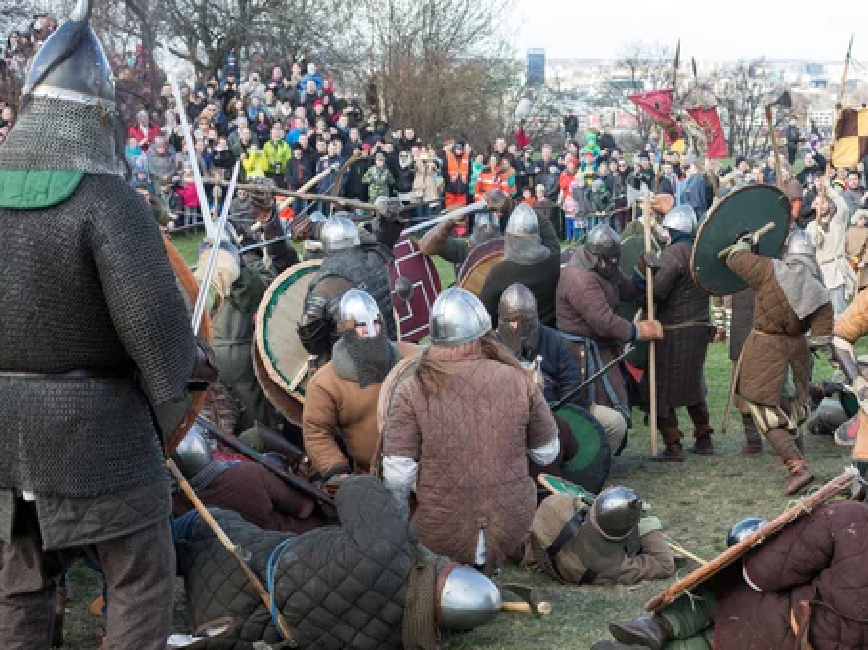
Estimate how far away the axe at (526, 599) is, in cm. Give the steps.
Edge pixels: (502, 602), (552, 607)
Real size ≈ 17.6 cm
Size in the image = sqrt((552 - 502)^2 + (607 - 602)^2) = 50 px
Focal length ≈ 1570 px
Distance from the camera = focal length * real size / size in the image = 1570 * 17.6 / 50 = 552.6 cm
